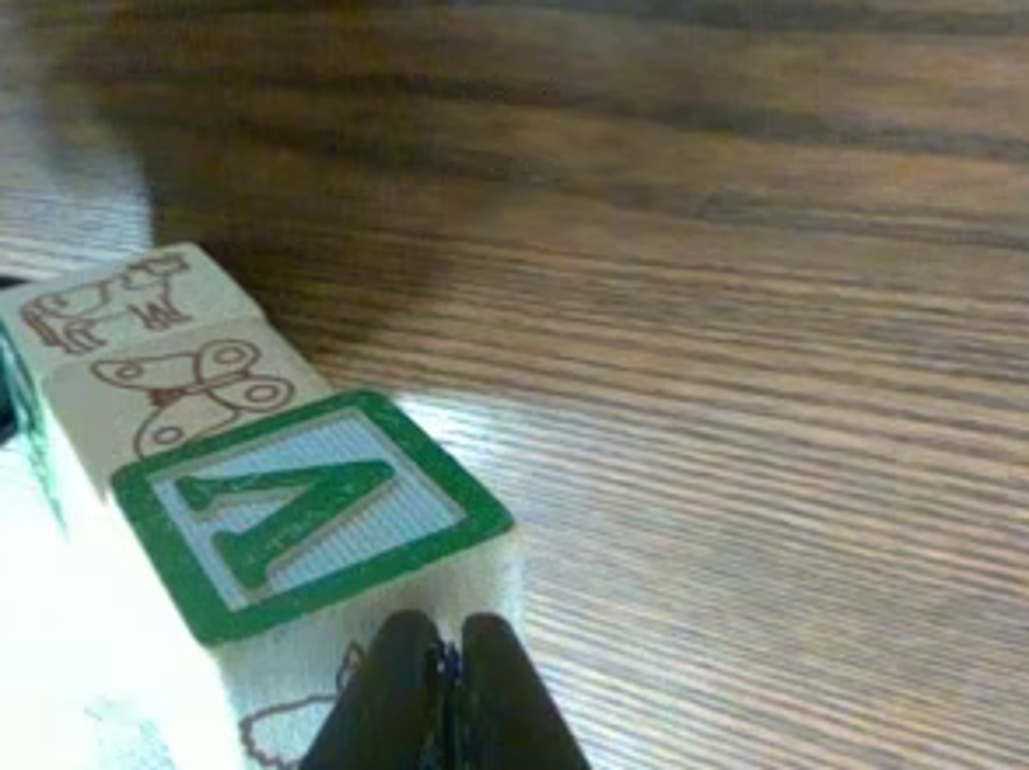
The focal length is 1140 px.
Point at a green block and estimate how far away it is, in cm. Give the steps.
Pixel: (302, 505)
Opposite edges: (156, 564), (447, 453)
Size in pixels = sqrt((447 - 156)**2 + (564 - 453)**2) = 311 px
Actual size ~ 3.0 cm
Depth = focal length * actual size / size in pixels = 1140 * 3.0 / 311 = 11.0 cm
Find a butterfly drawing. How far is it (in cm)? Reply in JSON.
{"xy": [204, 383], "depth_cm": 13.3}
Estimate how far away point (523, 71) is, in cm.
13.1
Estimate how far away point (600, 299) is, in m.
0.137
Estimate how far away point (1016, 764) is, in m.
0.129
